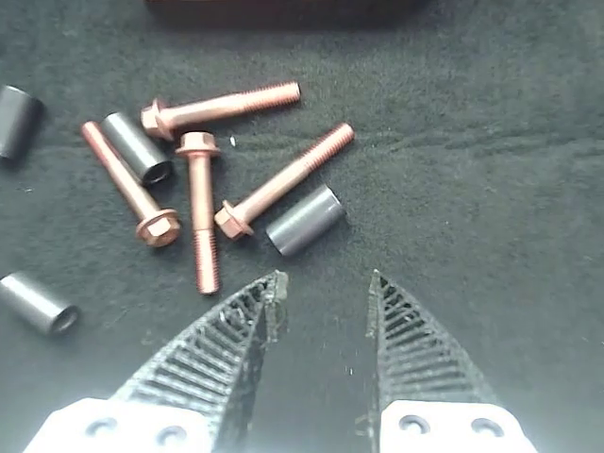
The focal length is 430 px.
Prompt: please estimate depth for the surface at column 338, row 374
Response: The depth is 20.0 cm.

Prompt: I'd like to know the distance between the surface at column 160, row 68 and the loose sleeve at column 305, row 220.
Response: Looks like 12.1 cm.

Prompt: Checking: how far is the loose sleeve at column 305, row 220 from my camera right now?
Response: The loose sleeve at column 305, row 220 sits about 19.6 cm away.

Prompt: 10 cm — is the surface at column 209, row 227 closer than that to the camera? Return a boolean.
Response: False

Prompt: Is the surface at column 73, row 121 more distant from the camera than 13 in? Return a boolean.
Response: False

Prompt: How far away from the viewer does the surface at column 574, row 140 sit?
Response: 19.6 cm from the camera.

